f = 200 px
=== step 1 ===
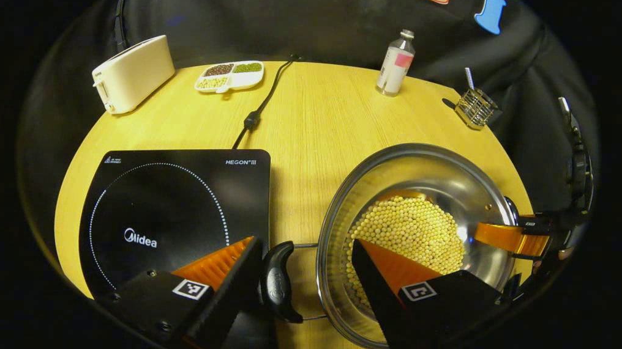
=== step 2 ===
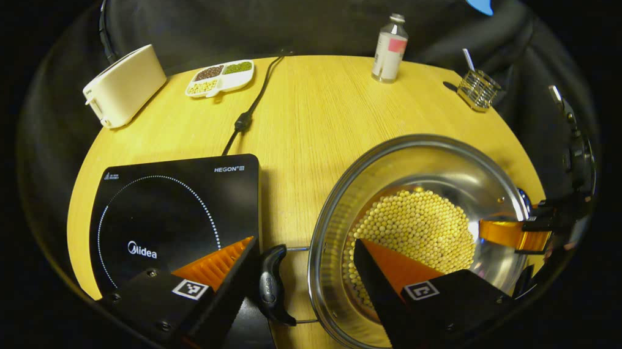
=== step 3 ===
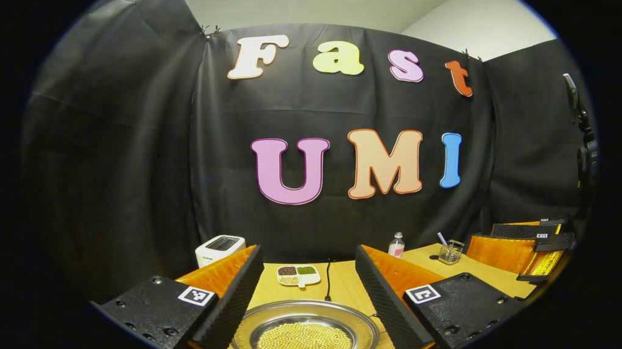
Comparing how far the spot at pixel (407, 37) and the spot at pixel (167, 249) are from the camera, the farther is the spot at pixel (407, 37).
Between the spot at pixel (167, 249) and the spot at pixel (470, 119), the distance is 1509 mm.
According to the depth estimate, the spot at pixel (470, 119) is 722 mm from the camera.
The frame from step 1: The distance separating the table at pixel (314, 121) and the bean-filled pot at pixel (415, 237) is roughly 251 mm.
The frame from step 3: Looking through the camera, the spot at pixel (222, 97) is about 745 mm away.
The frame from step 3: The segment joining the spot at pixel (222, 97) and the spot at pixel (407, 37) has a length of 1019 mm.
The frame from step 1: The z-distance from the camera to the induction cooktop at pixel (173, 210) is 149 mm.
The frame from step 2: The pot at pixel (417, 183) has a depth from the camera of 213 mm.
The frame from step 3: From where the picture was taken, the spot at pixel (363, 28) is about 703 mm away.
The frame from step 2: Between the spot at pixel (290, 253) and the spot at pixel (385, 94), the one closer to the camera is the spot at pixel (290, 253).
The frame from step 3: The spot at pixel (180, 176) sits 683 mm from the camera.
